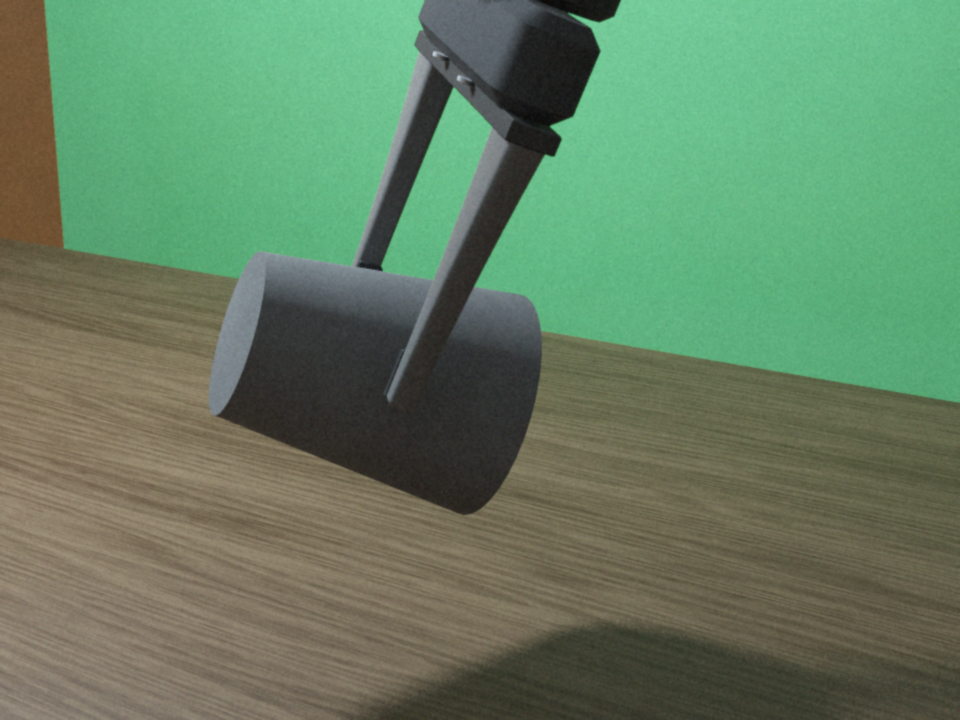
<question>I need to know if the cup at [340, 363] is closer than 70 centimetres to the camera. Write 1 for yes and 0 for no.</question>
<answer>1</answer>
<question>i need the depth for the surface at [441, 480]
I need it in centimetres. Spell it out.</question>
<answer>forty-five centimetres</answer>
<question>What's the camera's distance to the surface at [392, 262] (centimetres)? Spell it out.</question>
<answer>one hundred eight centimetres</answer>
<question>Which is farther away in this picture, the surface at [19, 629] or the surface at [255, 391]?</question>
<answer>the surface at [19, 629]</answer>
<question>Estimate how far the surface at [469, 246] lies from the cup at [340, 363] in the physical scene. I need it in centimetres. Spell it out.</question>
<answer>six centimetres</answer>
<question>Checking: how far is the surface at [469, 246] from my camera right now (centimetres)? Spell it out.</question>
<answer>thirty-nine centimetres</answer>
